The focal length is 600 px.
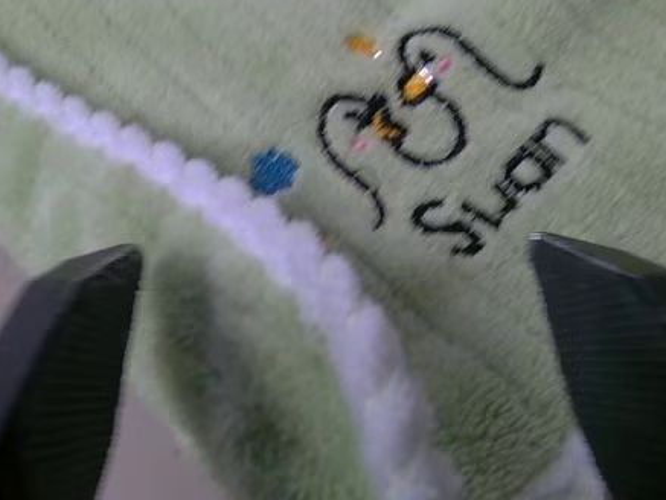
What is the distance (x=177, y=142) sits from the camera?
0.126 metres

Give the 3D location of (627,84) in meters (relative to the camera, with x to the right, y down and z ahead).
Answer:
(0.061, -0.034, 0.127)

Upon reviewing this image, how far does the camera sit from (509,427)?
0.098m

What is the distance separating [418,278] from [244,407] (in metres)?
0.043

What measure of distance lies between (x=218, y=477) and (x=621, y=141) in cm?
9.9

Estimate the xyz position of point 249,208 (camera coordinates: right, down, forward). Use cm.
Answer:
(-1.4, -0.7, 10.3)

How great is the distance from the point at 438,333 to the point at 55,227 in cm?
7.5

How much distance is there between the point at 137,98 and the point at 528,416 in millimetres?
101

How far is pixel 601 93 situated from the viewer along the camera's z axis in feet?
0.416

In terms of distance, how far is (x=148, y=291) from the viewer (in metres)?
0.104

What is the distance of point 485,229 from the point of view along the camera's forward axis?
0.398 feet

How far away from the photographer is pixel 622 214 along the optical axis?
121 millimetres

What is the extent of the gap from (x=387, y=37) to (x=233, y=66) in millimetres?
35

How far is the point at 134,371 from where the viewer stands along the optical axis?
101 mm

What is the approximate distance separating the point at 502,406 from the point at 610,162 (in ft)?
0.177

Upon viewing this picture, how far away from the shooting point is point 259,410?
9.4 cm

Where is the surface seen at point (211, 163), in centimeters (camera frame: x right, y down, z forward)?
(-2.6, -1.8, 12.4)

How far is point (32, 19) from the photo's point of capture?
5.53 inches
